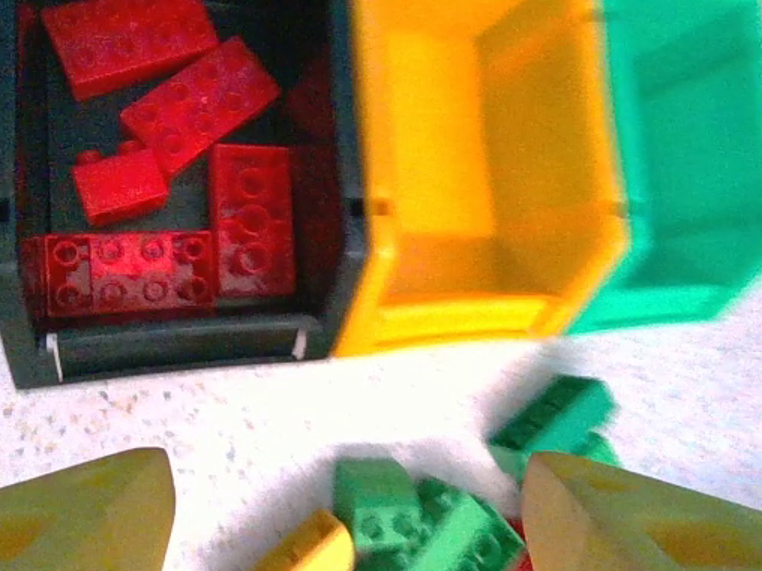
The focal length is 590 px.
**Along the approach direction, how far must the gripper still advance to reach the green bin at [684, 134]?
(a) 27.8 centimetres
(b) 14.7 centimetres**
(a)

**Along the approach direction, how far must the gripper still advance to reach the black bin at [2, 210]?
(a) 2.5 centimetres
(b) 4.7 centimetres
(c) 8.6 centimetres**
(c)

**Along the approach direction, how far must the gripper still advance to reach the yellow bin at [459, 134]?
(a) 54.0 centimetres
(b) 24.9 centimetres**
(b)

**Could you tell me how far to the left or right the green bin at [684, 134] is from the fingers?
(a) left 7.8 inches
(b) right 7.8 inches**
(b)

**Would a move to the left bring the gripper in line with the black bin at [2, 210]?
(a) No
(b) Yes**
(b)

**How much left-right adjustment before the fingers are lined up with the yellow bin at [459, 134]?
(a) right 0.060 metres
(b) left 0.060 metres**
(a)

